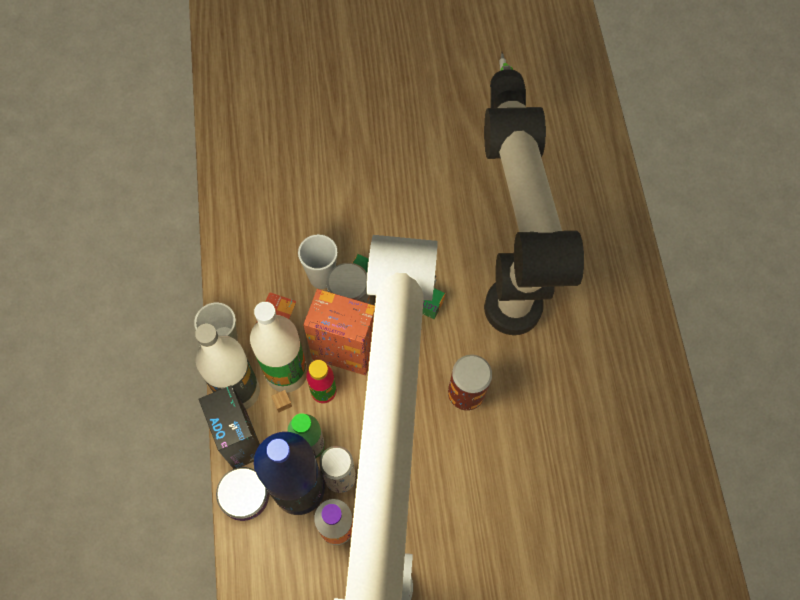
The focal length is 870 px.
<question>What distance is there between the box located at (230,426) and the block located at (281,401)?</question>
<answer>0.16 metres</answer>
<question>How far away does the box located at (230,426) sit from the point where this was shot?</question>
<answer>1.36 metres.</answer>
<question>How much distance lies between the surface at (92,275) and the bottle located at (321,382), point to point?</question>
<answer>Straight line: 1.29 metres.</answer>
